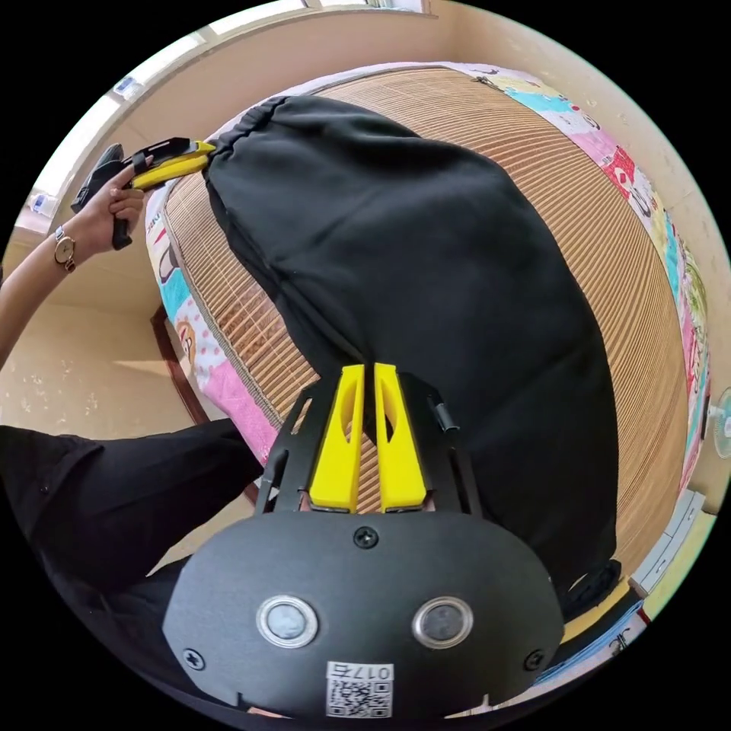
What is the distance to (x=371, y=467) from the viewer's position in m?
0.205

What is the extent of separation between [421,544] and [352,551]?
0.017 meters

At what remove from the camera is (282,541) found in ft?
0.137

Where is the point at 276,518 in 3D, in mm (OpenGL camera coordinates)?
(-25, -39, -47)

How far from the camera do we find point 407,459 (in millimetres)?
71

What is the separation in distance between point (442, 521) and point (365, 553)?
0.022m

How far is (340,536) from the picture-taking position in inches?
1.74

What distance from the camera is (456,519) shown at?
0.153ft

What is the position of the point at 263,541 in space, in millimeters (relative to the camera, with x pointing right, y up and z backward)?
(-27, -43, -41)

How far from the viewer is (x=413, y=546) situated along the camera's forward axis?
42mm

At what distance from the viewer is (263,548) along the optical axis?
0.129 ft

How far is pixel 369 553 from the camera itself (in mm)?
41

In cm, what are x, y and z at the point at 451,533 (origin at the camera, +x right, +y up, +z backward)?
(2.2, -4.1, -4.3)

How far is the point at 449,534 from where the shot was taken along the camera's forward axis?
0.043 metres
